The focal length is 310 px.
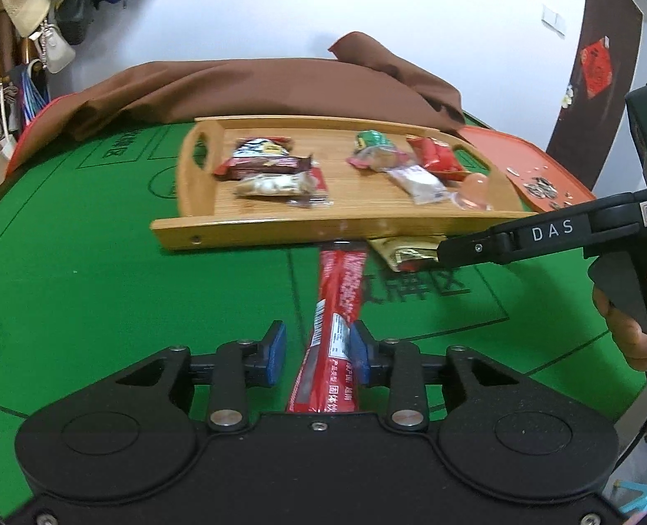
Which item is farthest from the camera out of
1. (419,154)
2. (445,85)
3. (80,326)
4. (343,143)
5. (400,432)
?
(445,85)

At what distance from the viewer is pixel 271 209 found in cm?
24.8

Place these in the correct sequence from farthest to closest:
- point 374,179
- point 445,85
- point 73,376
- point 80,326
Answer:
1. point 445,85
2. point 374,179
3. point 80,326
4. point 73,376

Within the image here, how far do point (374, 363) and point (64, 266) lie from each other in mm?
240

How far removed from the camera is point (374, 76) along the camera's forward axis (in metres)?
0.55

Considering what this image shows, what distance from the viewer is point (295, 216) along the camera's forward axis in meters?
0.21

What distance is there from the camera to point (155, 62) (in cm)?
41.5

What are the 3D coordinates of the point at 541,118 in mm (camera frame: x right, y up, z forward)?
(1023, 662, 1058)

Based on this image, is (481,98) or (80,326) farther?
(481,98)

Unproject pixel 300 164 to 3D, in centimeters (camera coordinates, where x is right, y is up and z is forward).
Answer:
(-2.1, 8.9, 27.2)

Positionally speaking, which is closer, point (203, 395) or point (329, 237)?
point (203, 395)

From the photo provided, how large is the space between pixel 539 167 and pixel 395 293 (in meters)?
0.51

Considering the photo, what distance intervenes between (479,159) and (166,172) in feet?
1.26

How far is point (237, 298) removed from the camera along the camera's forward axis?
0.19m

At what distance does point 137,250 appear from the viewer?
20.8 cm

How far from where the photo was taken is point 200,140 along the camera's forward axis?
1.064 ft

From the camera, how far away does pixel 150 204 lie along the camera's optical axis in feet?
0.83

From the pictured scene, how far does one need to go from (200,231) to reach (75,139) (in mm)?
397

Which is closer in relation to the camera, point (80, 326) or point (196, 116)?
point (80, 326)

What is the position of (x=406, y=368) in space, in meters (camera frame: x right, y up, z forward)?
(0.025, -0.031, 0.085)

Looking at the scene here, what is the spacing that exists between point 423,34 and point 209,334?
1.10m

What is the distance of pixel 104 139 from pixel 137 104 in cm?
7.7

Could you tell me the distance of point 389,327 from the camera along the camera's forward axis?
18.9cm
